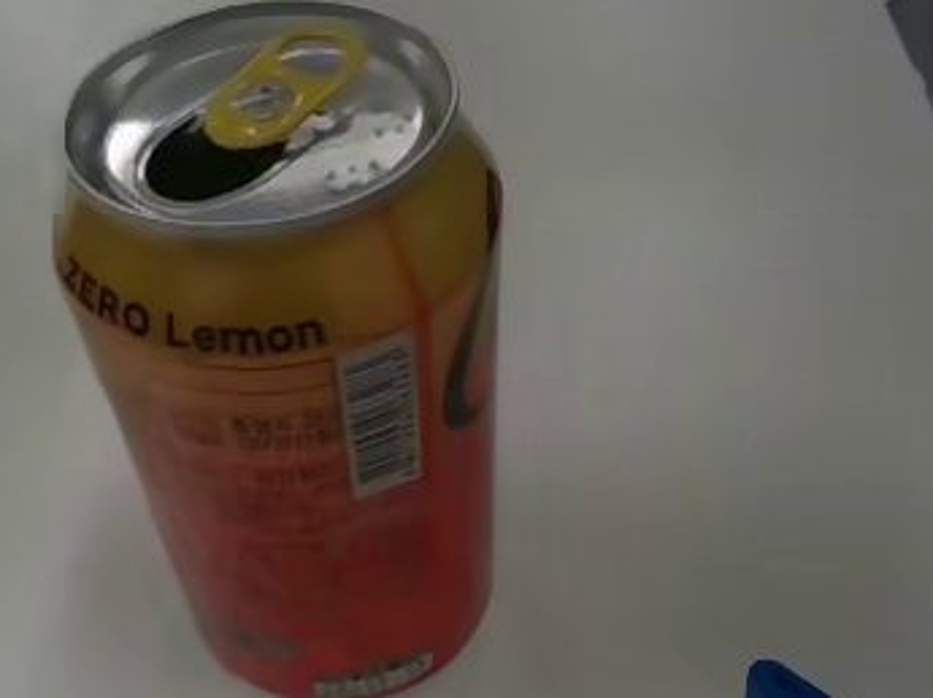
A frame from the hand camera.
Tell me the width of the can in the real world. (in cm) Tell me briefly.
6.0 centimetres

